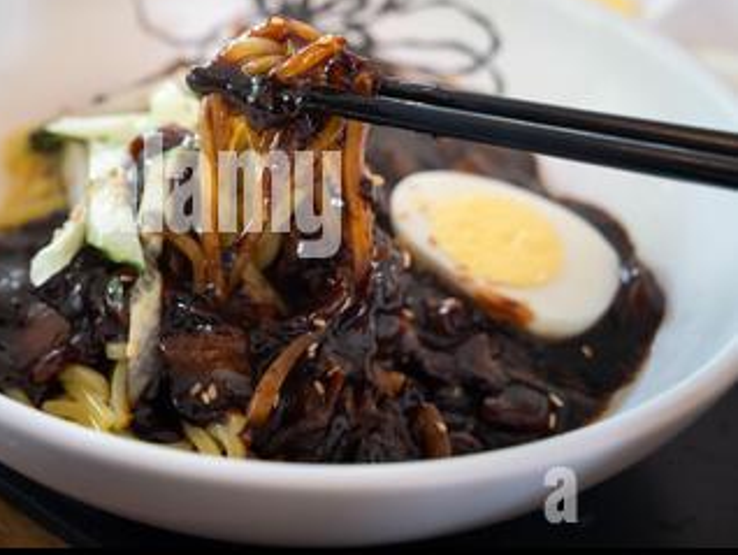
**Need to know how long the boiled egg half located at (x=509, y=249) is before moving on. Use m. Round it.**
Approx. 0.05m

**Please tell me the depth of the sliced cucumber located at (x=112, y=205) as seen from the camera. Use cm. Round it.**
Approx. 34cm

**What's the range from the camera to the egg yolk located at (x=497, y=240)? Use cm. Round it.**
Approx. 38cm

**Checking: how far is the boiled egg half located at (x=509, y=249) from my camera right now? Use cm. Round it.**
Approx. 37cm

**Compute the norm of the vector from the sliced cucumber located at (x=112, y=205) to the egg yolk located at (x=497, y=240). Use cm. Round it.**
Approx. 9cm

